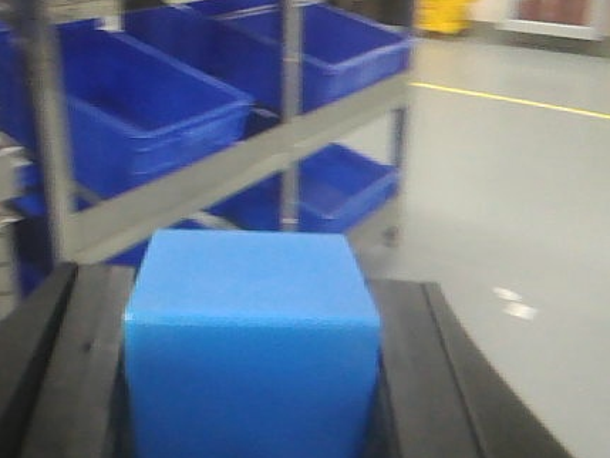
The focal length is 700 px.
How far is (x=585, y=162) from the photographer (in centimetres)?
316.5

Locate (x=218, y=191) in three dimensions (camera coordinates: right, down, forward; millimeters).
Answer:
(-179, -78, 1436)

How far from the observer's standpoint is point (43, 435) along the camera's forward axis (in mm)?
80

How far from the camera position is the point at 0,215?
827mm

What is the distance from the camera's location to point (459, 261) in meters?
2.35

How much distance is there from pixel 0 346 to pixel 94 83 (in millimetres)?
1643

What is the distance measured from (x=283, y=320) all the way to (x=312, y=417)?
15 millimetres

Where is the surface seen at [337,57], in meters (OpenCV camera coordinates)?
(0.100, -0.519, 2.100)

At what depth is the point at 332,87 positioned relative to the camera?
1.72 meters

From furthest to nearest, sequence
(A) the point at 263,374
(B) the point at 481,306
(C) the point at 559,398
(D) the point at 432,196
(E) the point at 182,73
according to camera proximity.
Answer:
(D) the point at 432,196
(B) the point at 481,306
(C) the point at 559,398
(E) the point at 182,73
(A) the point at 263,374

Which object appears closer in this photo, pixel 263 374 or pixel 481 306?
pixel 263 374

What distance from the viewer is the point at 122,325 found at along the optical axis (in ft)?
0.30

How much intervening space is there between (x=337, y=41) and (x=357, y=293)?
2.09 m

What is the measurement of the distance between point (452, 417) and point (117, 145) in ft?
4.01

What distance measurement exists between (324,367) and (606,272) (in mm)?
2428

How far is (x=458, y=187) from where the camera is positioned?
286.6cm

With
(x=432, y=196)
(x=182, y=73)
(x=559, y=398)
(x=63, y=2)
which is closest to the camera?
(x=63, y=2)

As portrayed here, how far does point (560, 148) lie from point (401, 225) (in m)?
1.16

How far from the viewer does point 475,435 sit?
8.3 centimetres

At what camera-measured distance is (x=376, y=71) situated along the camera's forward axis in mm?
1895

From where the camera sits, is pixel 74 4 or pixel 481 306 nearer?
pixel 74 4

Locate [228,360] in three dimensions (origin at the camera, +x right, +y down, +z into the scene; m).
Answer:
(-0.010, 0.017, 0.092)

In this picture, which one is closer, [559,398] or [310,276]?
[310,276]
